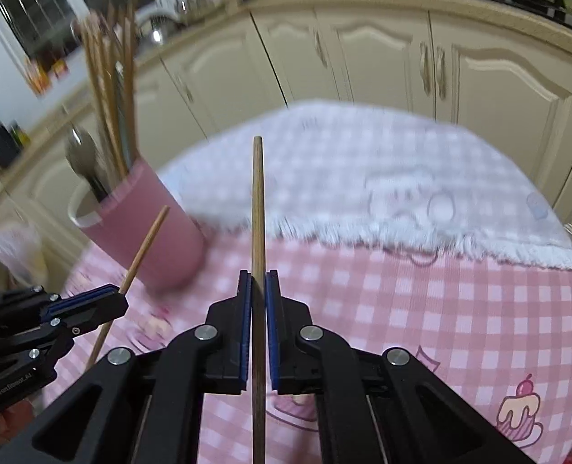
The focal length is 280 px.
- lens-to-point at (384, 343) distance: 0.168 meters
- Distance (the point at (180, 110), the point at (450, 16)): 1.011 meters
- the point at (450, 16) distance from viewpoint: 0.372 meters
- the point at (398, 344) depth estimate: 0.164 meters
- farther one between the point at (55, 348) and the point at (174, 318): the point at (174, 318)
